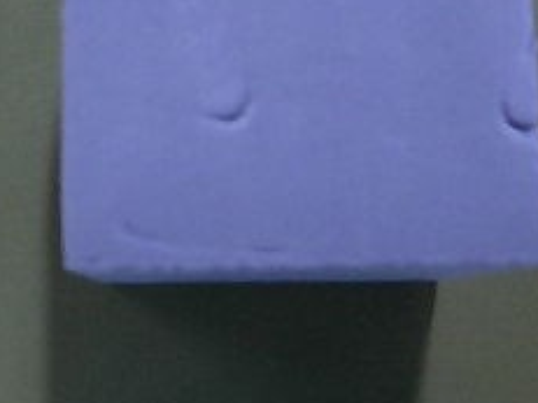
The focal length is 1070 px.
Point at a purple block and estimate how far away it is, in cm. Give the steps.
Location: (303, 43)
Edges: (63, 51), (536, 44)
Size in the image = √((536 - 63)² + (51 - 44)²) = 473 px
Physical size ≈ 6.4 cm
Distance = focal length · physical size / size in the image = 1070 · 6.4 / 473 = 14.5 cm
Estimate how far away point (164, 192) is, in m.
0.144
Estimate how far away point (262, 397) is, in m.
0.199
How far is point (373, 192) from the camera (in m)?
0.143
